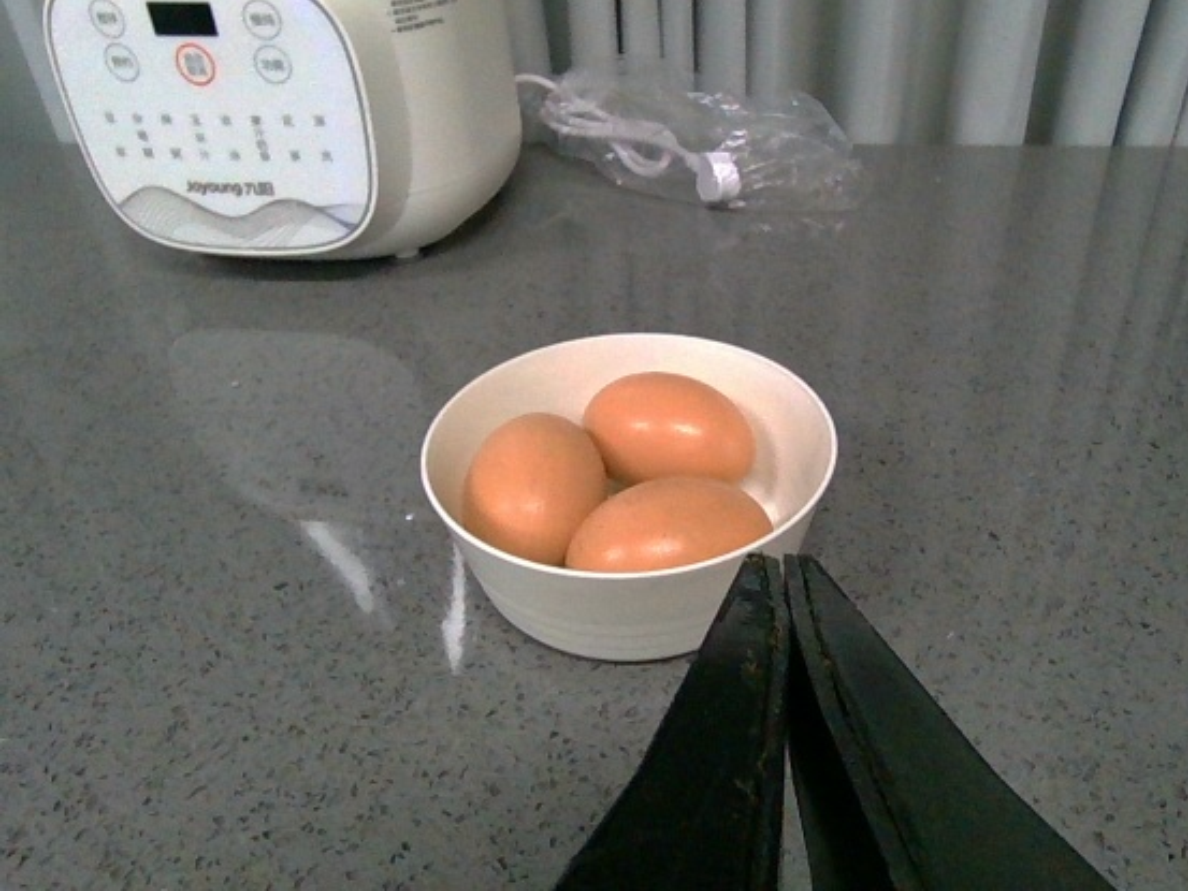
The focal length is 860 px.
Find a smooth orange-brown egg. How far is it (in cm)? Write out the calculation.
Location: (675, 520)
Edge pixels: (574, 538), (761, 507)
Size in pixels = √((761 − 574)² + (538 − 507)²) = 190 px
Physical size ≈ 5.1 cm
Depth = focal length × physical size / size in pixels = 860 × 5.1 / 190 = 23.1 cm
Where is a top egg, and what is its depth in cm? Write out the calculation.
Location: (656, 424)
Edge pixels: (585, 427), (750, 427)
Size in pixels = 750 − 585 = 165 px
Physical size ≈ 5.3 cm
Depth = focal length × physical size / size in pixels = 860 × 5.3 / 165 = 27.6 cm
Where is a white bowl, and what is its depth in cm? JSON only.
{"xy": [624, 617], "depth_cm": 21.0}
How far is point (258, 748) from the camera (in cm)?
21.2
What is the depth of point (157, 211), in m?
0.422
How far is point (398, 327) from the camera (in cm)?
40.8
